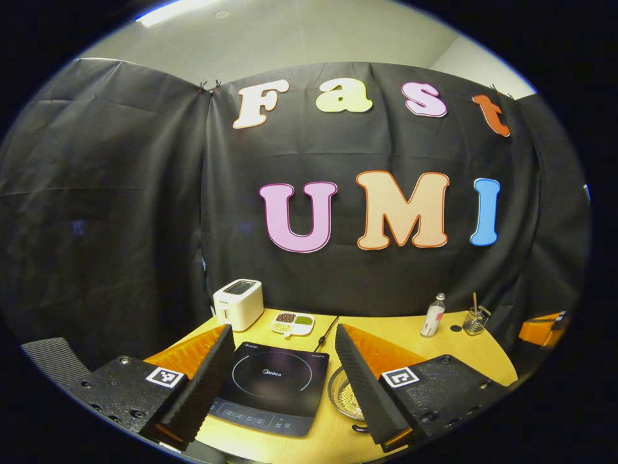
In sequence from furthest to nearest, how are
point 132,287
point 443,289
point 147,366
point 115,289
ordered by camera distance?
point 443,289 > point 132,287 > point 115,289 > point 147,366

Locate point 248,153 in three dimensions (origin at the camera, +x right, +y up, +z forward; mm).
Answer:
(-252, 388, 805)

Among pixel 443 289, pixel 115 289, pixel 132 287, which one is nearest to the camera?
pixel 115 289

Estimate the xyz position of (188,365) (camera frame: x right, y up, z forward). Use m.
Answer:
(-0.062, -0.082, 0.073)

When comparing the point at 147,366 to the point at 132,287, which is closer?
the point at 147,366

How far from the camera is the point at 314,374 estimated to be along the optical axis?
0.392m

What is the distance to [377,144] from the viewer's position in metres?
0.655

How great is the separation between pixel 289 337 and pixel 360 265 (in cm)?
38.7

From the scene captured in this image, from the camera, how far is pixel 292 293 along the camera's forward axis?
2.645 feet

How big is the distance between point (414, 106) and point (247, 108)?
74.7 cm

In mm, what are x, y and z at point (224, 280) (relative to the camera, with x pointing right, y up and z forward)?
(-391, -259, 877)

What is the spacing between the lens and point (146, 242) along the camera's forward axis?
62.5cm

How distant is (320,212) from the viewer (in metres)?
0.736

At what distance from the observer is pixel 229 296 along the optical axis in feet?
2.083

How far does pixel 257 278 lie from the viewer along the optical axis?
0.836m

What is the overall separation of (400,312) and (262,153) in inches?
36.69

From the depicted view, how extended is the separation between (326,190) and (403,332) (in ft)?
2.152

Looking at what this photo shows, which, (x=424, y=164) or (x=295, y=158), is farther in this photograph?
(x=295, y=158)

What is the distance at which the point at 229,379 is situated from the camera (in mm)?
340

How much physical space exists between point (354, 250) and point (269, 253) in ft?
1.103

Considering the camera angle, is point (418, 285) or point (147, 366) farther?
point (418, 285)

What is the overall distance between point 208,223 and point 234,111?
65.3 cm

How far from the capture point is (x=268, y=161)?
78.1 centimetres
